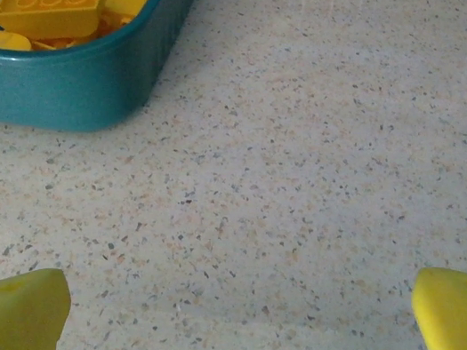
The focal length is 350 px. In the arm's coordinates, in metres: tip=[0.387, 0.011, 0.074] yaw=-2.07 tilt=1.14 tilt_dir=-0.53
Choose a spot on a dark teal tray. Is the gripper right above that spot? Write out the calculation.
Dark teal tray: at (64, 88)
Where the gripper would land: (229, 340)
Offset right in the picture ~ -0.081 m
Offset up in the picture ~ 0.098 m
Picture right, in the arm's axes = (cos(yaw), sin(yaw)) = (cos(-2.07), sin(-2.07)) = (-0.479, -0.878)
Picture up, in the arm's axes = (-sin(yaw), cos(yaw)) = (0.878, -0.479)
Move = offset right * picture right + offset up * picture up = -0.081 * (-0.479, -0.878) + 0.098 * (0.878, -0.479) = (0.125, 0.024) m
New position = tip + move = (0.387, 0.011) + (0.125, 0.024) = (0.512, 0.035) m
Length of the move = sqrt(0.125**2 + 0.024**2) = 0.127 m
Lined up (within 0.02 m)? 0.127 >= 0.02, so no
